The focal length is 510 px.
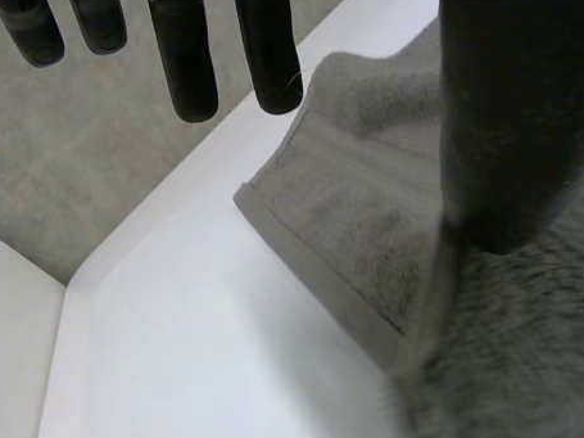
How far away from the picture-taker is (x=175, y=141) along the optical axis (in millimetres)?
681

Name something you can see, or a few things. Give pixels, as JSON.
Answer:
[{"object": "towel", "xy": [357, 216]}]

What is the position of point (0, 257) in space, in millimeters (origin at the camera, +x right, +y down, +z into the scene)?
(-370, 49, 615)

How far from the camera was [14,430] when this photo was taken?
419 millimetres

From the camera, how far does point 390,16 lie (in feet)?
1.735

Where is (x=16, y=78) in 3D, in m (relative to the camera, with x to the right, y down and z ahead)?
(-0.342, -0.173, 0.591)

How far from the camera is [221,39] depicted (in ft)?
2.137

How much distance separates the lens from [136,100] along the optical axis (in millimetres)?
645

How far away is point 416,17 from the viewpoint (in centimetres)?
48.3

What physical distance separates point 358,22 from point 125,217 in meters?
0.402

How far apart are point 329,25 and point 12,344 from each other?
0.531m

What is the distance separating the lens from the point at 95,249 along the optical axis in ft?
2.251

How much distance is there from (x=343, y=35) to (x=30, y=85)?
0.391 m

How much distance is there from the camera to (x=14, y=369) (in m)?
0.477

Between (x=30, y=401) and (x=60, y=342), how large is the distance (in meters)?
0.087
